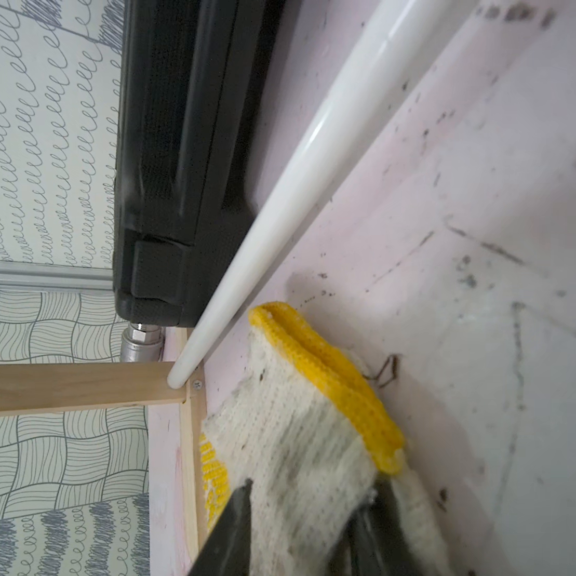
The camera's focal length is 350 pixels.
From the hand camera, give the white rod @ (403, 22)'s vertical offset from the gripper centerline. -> 10.3 cm up
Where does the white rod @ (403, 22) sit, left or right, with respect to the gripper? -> Right
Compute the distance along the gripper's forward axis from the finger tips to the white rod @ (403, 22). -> 2.1 cm
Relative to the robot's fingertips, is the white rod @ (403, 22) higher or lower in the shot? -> Higher
